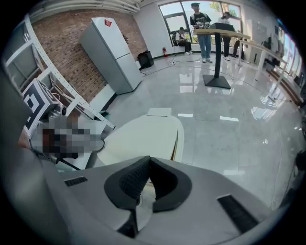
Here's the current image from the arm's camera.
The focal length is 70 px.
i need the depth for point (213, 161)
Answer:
In this image, the depth of point (213, 161) is roughly 40.0cm.
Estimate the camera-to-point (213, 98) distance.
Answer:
The distance from the camera to point (213, 98) is 66.9cm.
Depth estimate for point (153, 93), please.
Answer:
Point (153, 93) lies at roughly 108.9cm from the camera.
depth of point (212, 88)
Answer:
Measured from the camera, point (212, 88) is 74.8cm away.
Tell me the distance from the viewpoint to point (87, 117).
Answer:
The range from the camera to point (87, 117) is 104.1cm.
